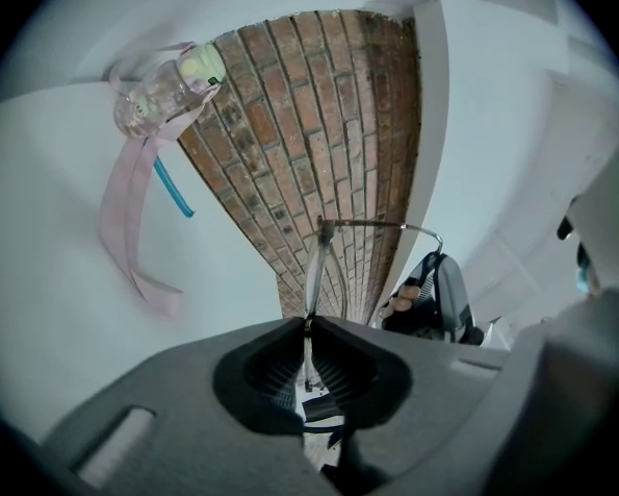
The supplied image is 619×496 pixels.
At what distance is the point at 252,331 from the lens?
7.8cm

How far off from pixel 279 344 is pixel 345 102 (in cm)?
51.4

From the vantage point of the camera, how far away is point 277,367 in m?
0.08

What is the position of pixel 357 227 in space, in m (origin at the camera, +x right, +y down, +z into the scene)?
(0.226, -0.096, 0.720)

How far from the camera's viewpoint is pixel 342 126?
0.37 meters

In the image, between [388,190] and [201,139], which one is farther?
[388,190]

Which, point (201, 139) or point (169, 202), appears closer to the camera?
point (169, 202)

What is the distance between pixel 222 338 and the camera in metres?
0.07

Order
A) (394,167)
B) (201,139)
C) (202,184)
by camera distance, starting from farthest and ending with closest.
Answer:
(394,167) → (202,184) → (201,139)

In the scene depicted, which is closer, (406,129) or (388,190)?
(406,129)

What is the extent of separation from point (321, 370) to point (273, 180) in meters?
0.45

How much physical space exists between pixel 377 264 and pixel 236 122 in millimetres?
1120

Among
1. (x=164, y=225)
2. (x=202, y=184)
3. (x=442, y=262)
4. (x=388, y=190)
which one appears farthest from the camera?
(x=388, y=190)

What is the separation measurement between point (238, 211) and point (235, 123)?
0.25 metres

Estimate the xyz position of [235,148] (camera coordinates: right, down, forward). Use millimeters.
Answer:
(-186, -249, 333)

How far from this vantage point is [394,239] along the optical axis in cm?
91.2

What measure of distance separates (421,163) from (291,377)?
26.74 inches

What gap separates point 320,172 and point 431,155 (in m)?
0.38

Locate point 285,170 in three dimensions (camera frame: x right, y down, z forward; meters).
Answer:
(-0.069, -0.222, 0.418)

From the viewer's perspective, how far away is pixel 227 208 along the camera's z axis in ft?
1.45

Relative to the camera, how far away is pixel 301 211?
54.0 cm

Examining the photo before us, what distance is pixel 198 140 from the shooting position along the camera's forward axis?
285 mm

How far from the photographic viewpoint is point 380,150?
451mm
